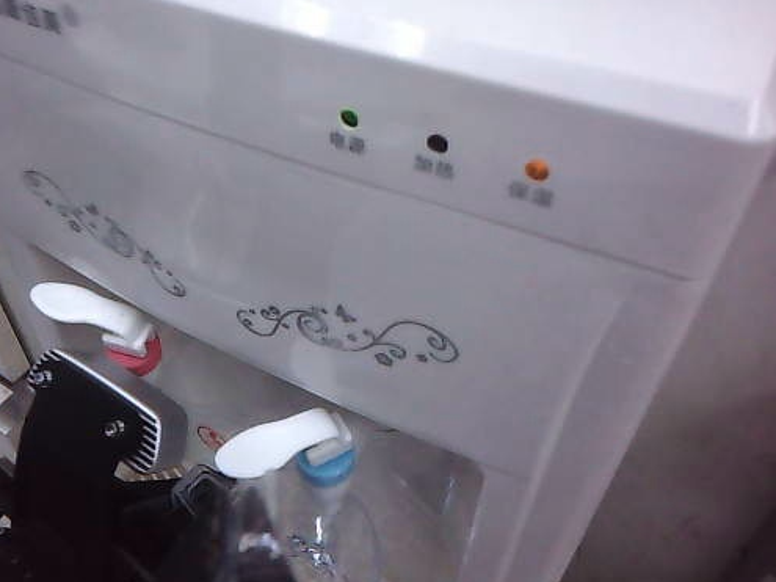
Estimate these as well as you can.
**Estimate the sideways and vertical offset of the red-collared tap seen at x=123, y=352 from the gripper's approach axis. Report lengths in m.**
0.075 to the left, 0.146 down

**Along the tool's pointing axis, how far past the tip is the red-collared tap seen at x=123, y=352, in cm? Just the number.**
18.3

